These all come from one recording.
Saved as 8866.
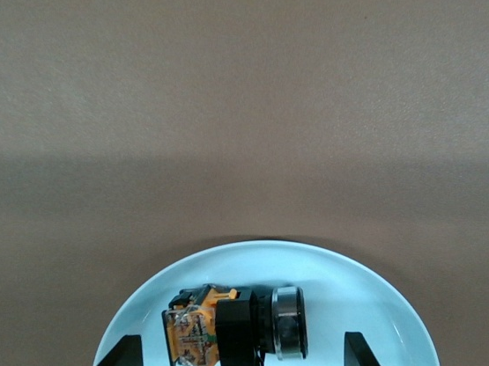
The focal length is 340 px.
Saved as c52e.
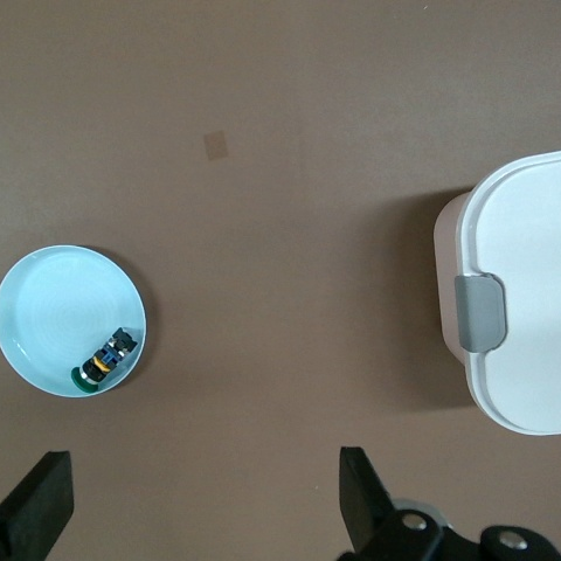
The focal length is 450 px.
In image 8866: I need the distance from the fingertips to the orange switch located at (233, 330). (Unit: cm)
1.4 cm.
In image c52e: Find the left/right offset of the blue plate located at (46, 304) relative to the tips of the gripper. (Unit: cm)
Left by 22.1 cm.
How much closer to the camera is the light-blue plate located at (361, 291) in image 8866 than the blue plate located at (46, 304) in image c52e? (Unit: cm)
36.8 cm.
